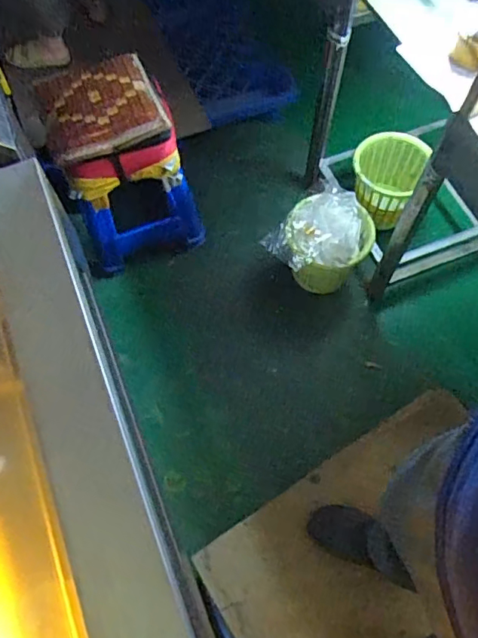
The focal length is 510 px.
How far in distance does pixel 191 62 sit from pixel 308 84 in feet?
1.697

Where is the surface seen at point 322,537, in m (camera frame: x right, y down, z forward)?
(0.202, 0.529, 1.236)

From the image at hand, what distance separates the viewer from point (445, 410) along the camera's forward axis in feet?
4.373

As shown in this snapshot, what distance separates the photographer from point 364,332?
165.1 cm

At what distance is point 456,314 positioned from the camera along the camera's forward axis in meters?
1.615

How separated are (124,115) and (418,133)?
99.5 centimetres

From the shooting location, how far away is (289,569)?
120.2 centimetres

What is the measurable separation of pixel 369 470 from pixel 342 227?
682 millimetres

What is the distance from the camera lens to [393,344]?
1.636 metres

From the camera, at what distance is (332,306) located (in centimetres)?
166.1

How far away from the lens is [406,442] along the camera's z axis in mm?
1329

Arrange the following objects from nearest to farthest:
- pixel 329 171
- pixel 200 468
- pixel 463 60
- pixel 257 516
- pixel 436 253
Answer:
pixel 463 60
pixel 257 516
pixel 200 468
pixel 436 253
pixel 329 171

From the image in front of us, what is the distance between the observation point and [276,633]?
1137 mm

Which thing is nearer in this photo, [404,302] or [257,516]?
[257,516]

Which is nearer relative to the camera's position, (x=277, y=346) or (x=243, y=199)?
(x=277, y=346)

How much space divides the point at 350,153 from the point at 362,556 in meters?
1.243

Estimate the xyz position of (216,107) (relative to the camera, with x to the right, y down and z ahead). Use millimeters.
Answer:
(-81, -770, 1856)

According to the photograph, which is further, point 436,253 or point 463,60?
point 436,253

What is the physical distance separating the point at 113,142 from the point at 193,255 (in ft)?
1.566

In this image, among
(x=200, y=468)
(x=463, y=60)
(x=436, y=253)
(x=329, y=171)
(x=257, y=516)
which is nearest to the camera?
(x=463, y=60)

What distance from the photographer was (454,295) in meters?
1.619

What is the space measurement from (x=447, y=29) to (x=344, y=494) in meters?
1.057

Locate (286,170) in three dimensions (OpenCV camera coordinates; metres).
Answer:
(0.172, -0.535, 1.832)
